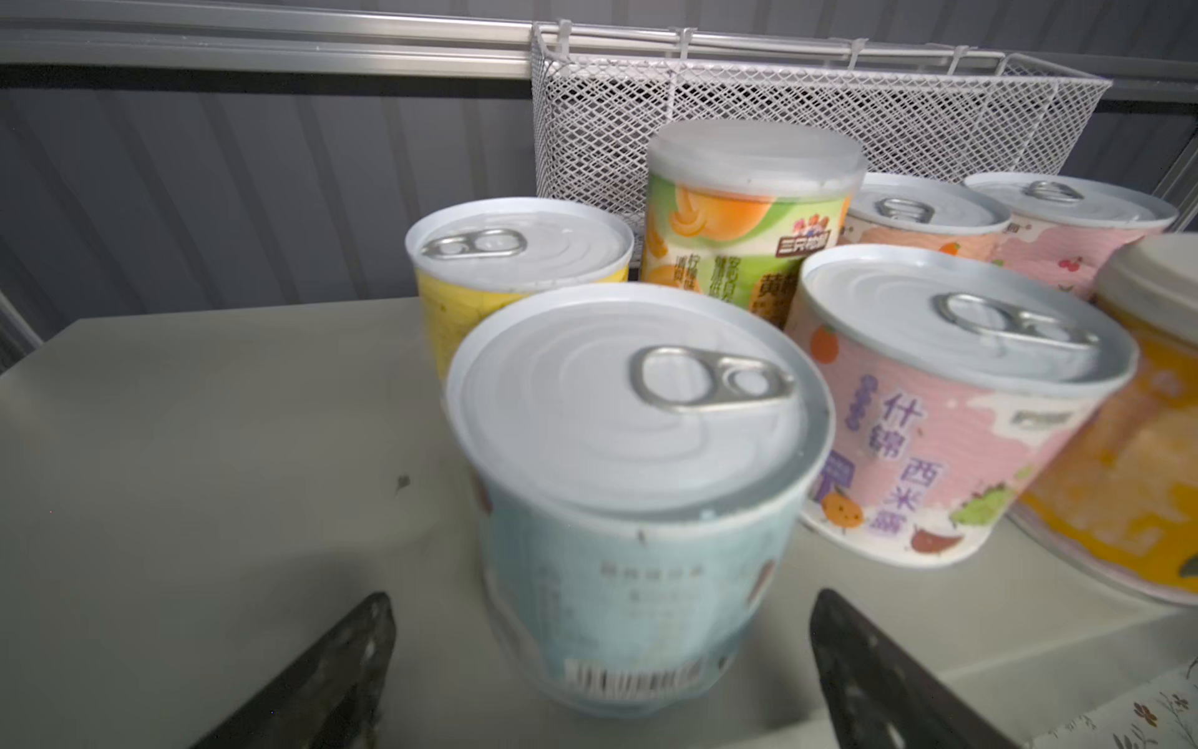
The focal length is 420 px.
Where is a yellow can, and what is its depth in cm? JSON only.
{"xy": [496, 251], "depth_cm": 13.2}
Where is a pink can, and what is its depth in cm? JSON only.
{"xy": [967, 362], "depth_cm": 9.4}
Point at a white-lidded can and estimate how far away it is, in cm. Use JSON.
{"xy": [638, 409], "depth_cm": 7.7}
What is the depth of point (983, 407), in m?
0.09
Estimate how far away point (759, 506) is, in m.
0.06
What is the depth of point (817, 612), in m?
0.09
